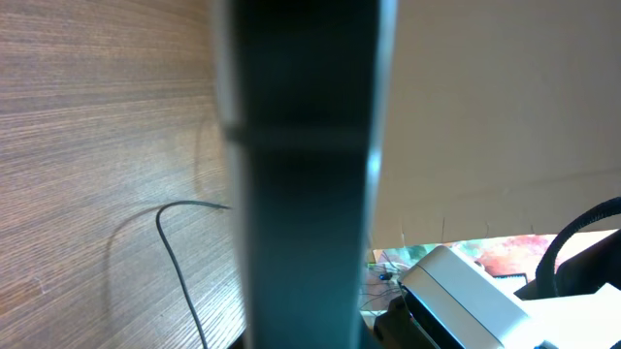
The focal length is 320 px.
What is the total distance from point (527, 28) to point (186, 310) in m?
0.847

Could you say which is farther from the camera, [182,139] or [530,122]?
[530,122]

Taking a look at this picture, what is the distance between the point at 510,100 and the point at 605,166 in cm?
25.0

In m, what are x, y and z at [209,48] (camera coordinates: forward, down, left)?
(0.518, -0.210, 0.169)

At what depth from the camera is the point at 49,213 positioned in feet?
0.954

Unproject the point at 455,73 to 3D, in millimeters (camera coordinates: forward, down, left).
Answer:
(749, -246, -346)

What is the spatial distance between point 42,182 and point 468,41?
82.0 cm

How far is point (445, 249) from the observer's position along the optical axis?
4.58 inches

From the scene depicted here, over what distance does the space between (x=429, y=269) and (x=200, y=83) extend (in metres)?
0.467

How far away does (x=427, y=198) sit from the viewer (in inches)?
33.88

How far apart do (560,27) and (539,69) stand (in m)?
0.086

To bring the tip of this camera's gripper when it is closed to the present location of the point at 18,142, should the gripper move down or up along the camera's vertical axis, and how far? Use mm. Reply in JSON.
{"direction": "up", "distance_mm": 63}

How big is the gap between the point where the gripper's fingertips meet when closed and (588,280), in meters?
0.138

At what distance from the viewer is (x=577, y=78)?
0.665 metres

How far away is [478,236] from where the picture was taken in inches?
33.50

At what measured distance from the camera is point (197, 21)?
1.668 ft

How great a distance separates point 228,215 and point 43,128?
0.827ft

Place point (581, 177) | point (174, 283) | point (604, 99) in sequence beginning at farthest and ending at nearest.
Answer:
point (581, 177) > point (604, 99) > point (174, 283)

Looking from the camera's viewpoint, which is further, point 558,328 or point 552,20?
point 552,20

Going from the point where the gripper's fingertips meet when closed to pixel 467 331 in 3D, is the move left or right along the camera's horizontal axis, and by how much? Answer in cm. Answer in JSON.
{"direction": "right", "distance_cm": 4.9}

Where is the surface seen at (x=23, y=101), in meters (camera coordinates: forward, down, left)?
(0.290, -0.070, 0.268)

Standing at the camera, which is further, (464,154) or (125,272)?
(464,154)

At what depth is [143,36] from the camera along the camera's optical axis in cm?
41.5

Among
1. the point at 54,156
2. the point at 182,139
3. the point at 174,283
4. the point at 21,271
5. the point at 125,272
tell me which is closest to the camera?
the point at 21,271

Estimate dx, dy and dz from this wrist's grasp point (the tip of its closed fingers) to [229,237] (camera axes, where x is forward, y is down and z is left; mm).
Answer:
(385, 61, 124)

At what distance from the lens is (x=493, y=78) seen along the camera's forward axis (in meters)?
0.722

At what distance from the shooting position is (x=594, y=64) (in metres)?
0.650
